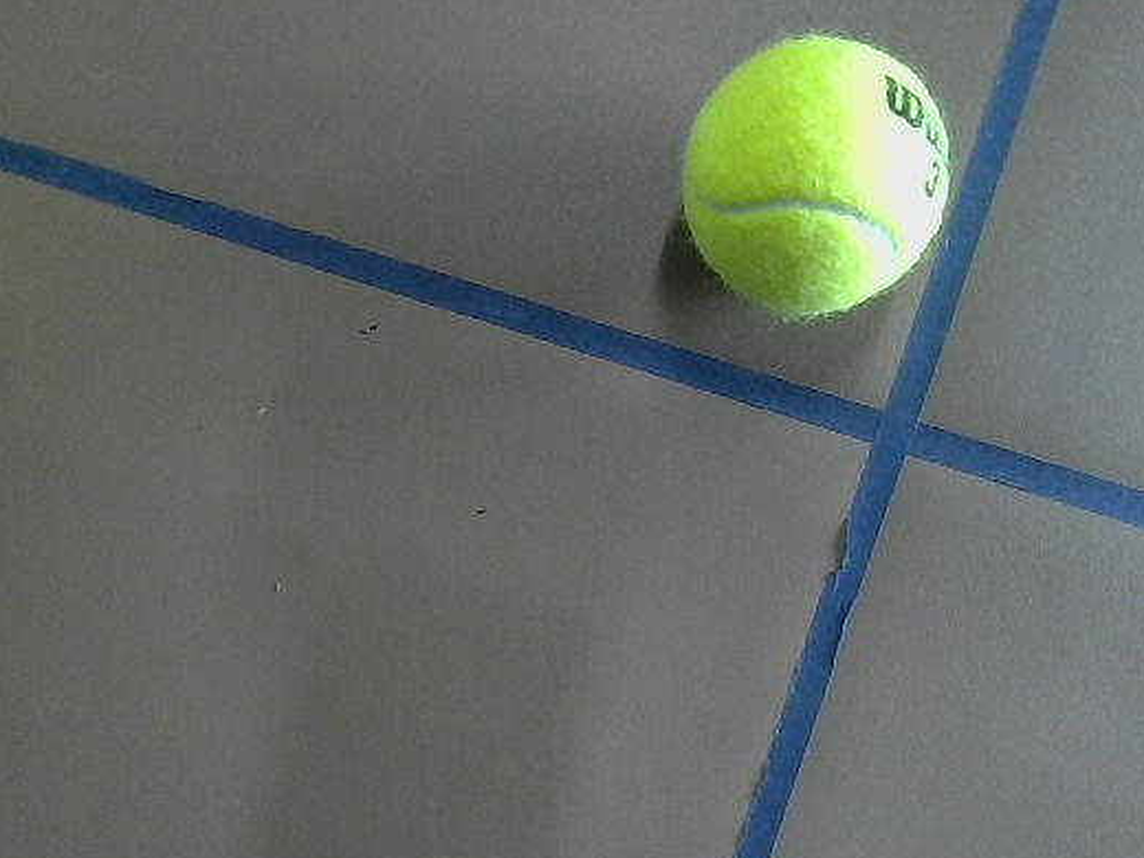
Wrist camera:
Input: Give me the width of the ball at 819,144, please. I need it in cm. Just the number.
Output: 6.5
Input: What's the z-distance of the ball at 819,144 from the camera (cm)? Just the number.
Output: 23.8
